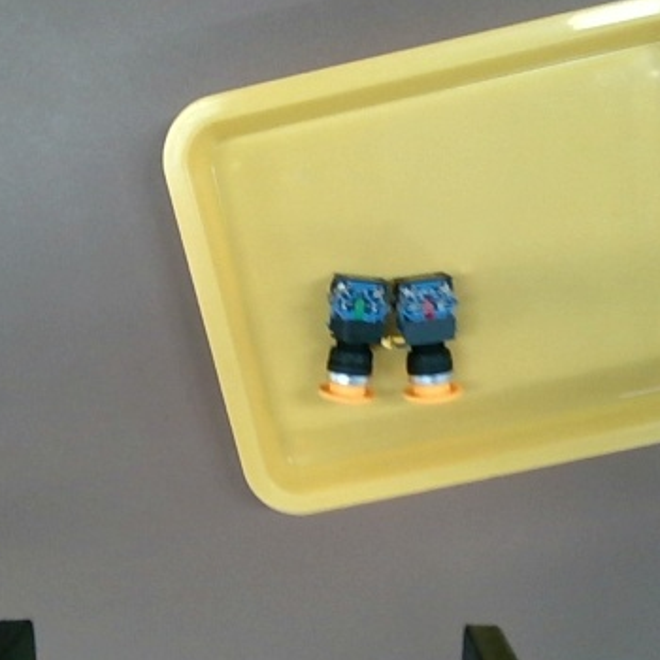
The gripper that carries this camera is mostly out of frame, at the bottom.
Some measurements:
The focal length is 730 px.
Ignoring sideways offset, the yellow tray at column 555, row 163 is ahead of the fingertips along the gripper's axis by 30.2 centimeters.
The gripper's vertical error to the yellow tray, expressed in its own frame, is 15.8 centimeters up.
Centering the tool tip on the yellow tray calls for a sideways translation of 16.7 centimeters right.
